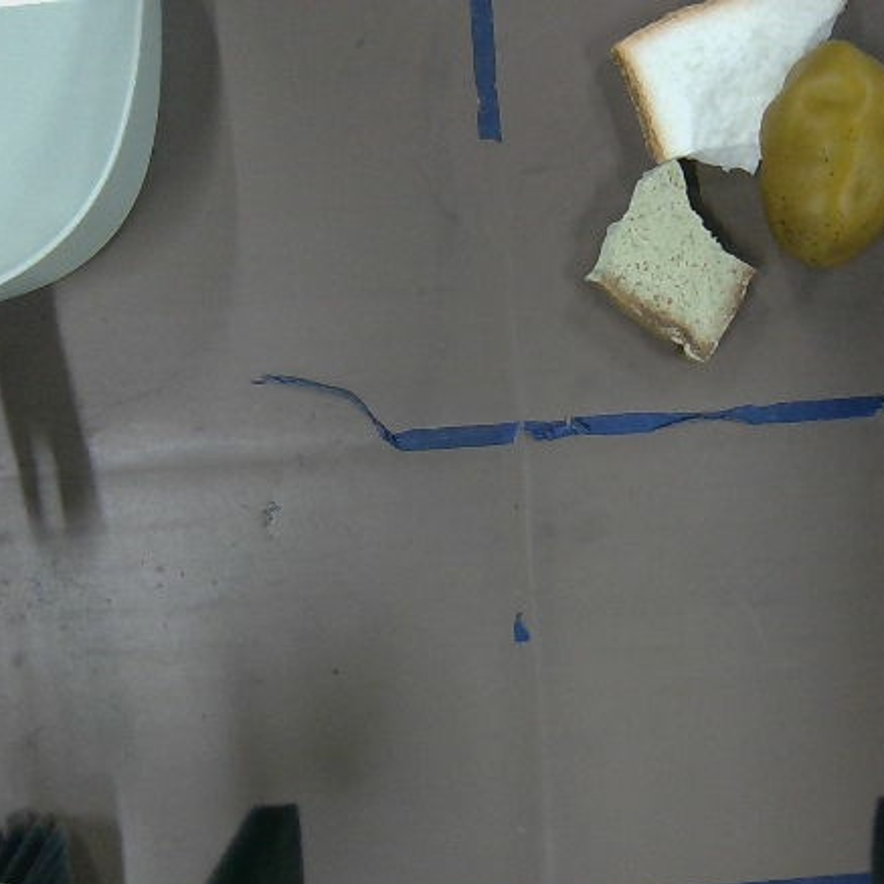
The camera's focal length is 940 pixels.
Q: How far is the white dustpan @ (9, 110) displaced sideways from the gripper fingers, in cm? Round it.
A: Something like 24 centimeters to the left.
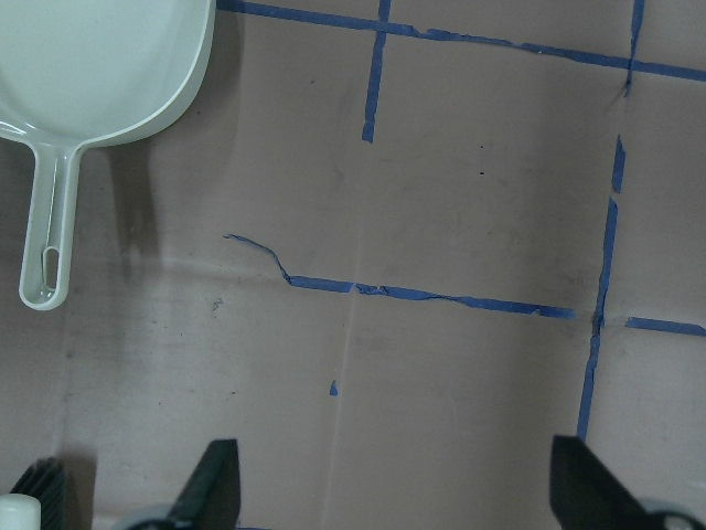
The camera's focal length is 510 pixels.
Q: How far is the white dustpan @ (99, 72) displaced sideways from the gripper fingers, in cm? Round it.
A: Something like 24 centimeters to the left.
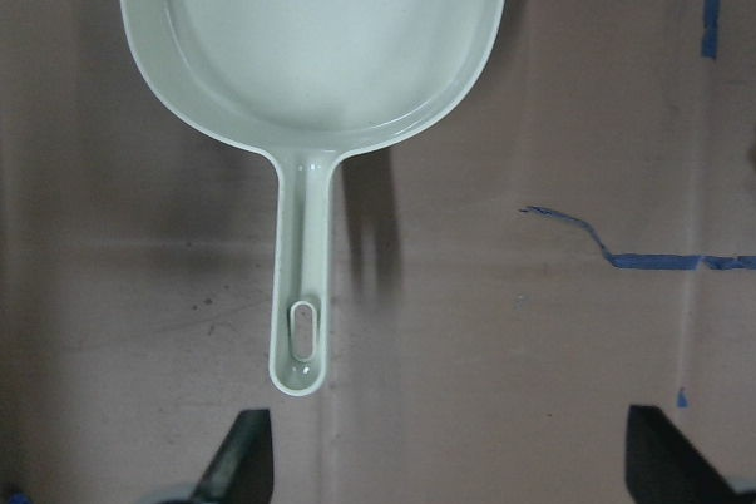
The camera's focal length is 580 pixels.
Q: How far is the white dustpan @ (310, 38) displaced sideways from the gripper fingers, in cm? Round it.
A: Something like 7 centimeters to the left.
